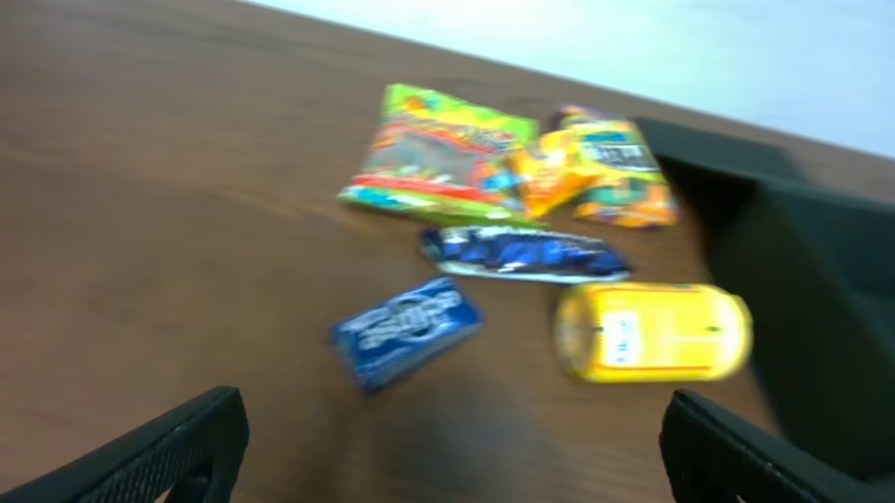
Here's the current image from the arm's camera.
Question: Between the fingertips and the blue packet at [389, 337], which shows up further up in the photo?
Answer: The blue packet at [389, 337].

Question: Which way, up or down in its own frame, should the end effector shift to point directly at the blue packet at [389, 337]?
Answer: Down.

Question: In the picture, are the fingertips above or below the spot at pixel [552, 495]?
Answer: Above.

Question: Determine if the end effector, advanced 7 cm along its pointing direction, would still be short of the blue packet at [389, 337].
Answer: Yes.

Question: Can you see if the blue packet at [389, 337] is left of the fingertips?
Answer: Yes.

